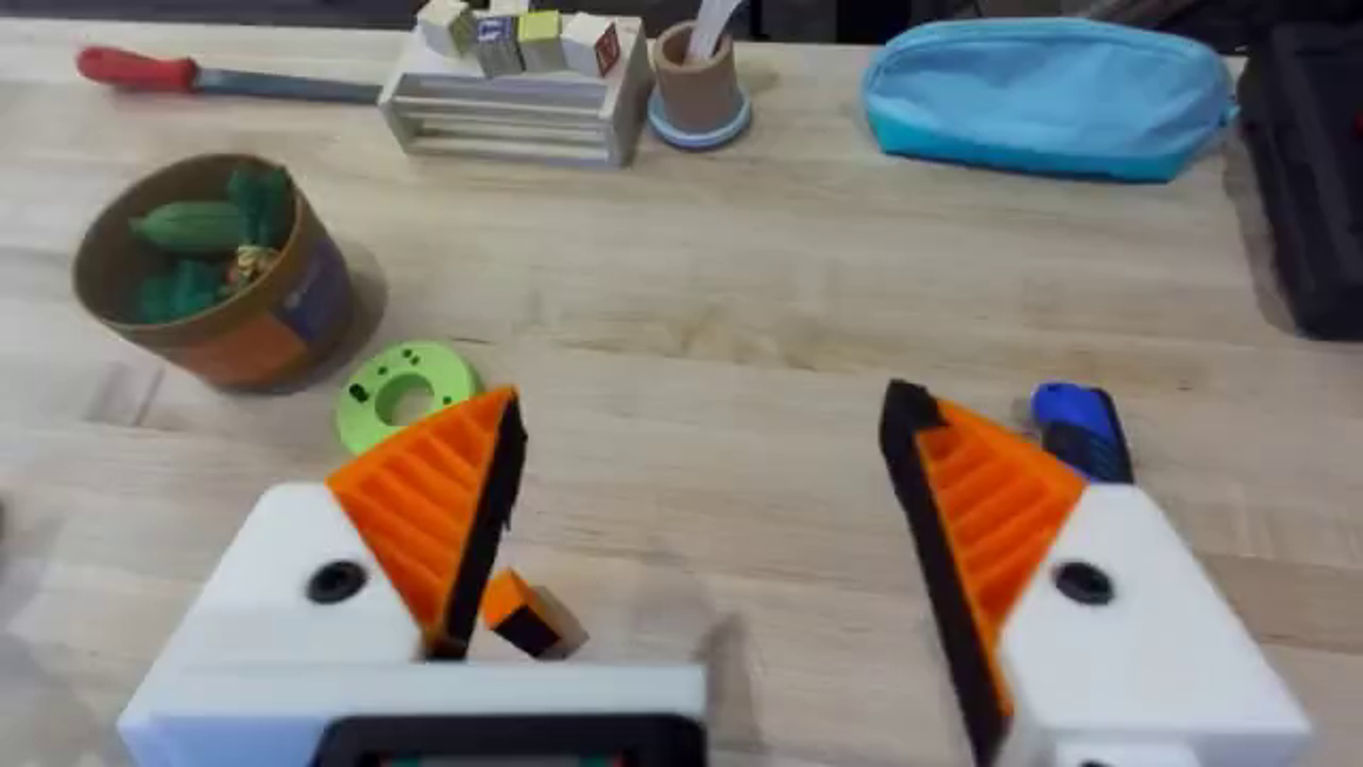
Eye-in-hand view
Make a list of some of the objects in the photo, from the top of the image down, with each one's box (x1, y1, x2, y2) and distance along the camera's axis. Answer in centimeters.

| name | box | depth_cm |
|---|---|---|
| wooden letter block | [518, 11, 566, 72] | 56.5 |
| wooden letter block | [562, 13, 620, 77] | 55.2 |
| white wooden crate | [379, 17, 652, 166] | 59.8 |
| wooden letter block | [475, 17, 524, 79] | 56.9 |
| blue pencil case | [863, 19, 1235, 181] | 52.4 |
| small terracotta pot | [652, 21, 743, 134] | 56.8 |
| black plastic case | [1237, 26, 1363, 341] | 50.4 |
| blue saucer | [647, 87, 752, 149] | 60.0 |
| brown pot | [75, 153, 354, 388] | 47.9 |
| green plastic ring | [334, 341, 479, 454] | 49.2 |
| blue and black tool | [1031, 381, 1133, 484] | 42.9 |
| orange and black block | [481, 569, 564, 658] | 35.7 |

